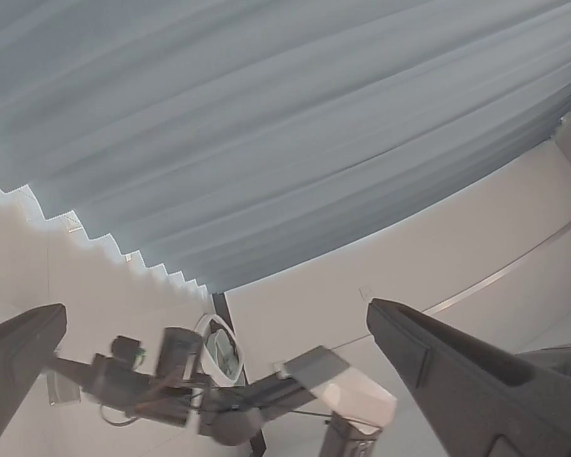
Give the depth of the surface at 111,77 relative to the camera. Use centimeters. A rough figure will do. 54 centimeters
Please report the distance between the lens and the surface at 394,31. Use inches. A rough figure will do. 25 inches
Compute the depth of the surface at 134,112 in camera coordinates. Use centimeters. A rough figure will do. 59 centimeters
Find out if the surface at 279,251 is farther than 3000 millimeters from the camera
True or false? False
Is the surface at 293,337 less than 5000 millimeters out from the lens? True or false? True
